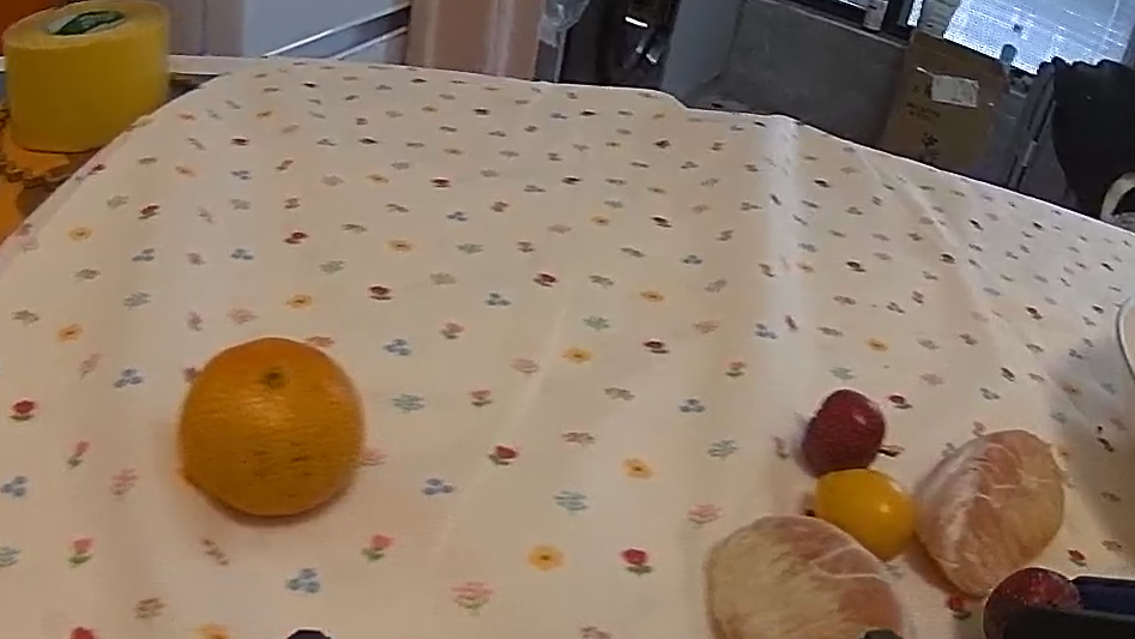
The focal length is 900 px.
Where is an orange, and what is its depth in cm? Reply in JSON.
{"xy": [271, 416], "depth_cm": 18.4}
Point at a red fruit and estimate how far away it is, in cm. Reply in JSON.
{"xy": [844, 433], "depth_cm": 24.2}
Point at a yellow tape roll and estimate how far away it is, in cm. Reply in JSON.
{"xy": [84, 70], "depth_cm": 31.1}
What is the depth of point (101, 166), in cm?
28.4
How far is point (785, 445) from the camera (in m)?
0.25
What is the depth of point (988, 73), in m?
2.21
